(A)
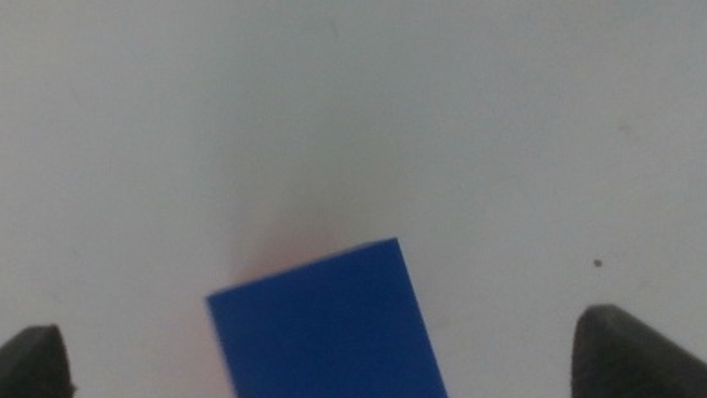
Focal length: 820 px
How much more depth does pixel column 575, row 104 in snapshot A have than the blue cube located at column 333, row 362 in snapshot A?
4.8 inches
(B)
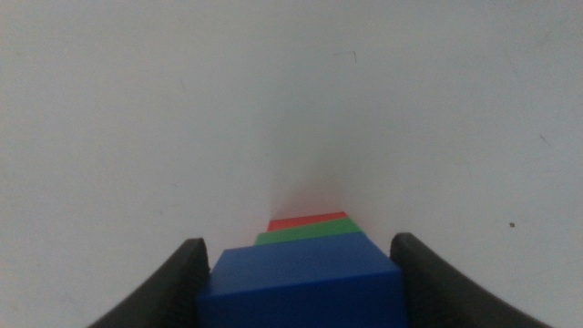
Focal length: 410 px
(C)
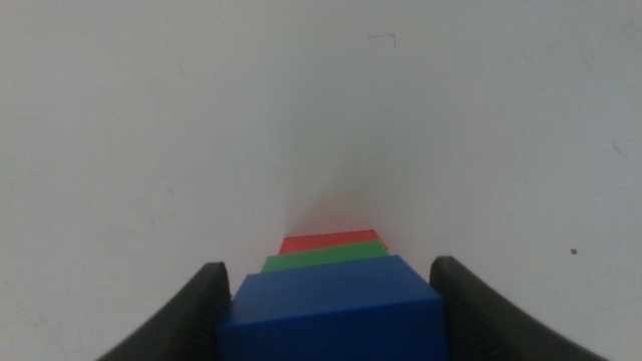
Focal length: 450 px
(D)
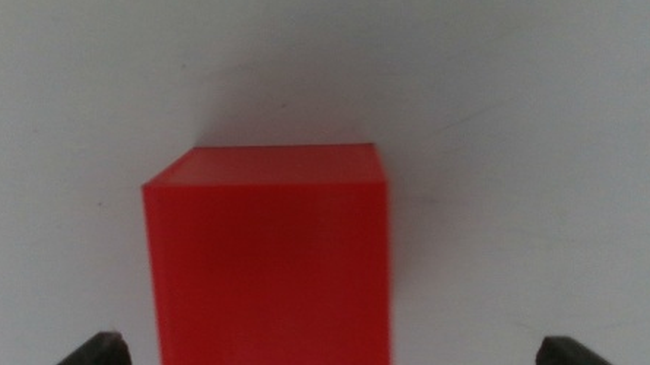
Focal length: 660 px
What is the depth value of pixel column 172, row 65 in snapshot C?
9.4 inches
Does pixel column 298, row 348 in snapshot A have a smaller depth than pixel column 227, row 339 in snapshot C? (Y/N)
N
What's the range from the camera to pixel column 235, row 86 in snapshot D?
6.9 inches
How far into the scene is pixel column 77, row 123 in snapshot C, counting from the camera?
9.4 inches
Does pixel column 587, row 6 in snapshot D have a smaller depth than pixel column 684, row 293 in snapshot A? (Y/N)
Y
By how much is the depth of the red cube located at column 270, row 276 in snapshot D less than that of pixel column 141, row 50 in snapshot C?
4.0 inches
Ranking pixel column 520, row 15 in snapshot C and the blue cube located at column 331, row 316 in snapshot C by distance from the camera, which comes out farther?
Pixel column 520, row 15 in snapshot C
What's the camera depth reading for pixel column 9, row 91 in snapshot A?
12.5 inches
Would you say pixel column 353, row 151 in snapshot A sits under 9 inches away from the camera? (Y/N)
N
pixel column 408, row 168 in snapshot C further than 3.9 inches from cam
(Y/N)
Y
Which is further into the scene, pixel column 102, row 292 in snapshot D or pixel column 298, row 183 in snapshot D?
Pixel column 102, row 292 in snapshot D
